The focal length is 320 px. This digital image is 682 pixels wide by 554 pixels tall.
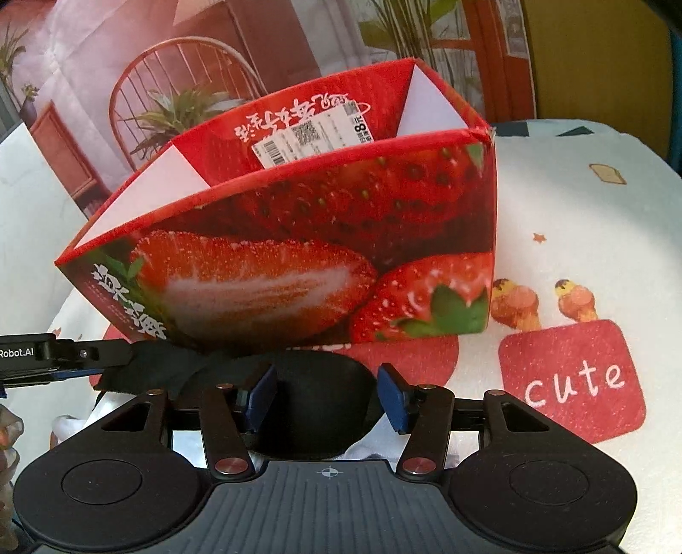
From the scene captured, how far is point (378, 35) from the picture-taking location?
1.326 feet

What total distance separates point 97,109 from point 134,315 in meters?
0.698

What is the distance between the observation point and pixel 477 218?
121 mm

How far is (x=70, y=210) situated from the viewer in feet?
2.823

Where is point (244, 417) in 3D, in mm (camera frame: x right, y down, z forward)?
(-25, 36, 88)

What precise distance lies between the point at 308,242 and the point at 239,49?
55.2 cm

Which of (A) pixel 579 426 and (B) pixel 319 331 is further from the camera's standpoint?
(B) pixel 319 331

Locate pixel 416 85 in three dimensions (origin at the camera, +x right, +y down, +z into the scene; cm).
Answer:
(7.8, -18.7, 22.8)

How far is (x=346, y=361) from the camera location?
18.0 centimetres

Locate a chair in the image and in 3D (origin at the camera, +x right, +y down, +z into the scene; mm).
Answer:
(197, 39), at (-250, -496, 420)

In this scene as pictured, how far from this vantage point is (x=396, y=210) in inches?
4.90

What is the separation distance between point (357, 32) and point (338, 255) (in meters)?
0.510

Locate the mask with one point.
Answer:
[320,405]

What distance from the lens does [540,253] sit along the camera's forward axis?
0.206 meters

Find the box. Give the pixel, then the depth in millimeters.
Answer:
(324,256), 151 millimeters

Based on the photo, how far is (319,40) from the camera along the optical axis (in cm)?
42.5

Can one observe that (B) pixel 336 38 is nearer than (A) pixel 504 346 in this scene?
No

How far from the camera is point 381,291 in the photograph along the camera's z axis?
165mm

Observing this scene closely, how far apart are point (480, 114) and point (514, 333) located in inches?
19.62

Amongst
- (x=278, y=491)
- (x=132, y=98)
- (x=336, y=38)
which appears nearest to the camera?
(x=278, y=491)
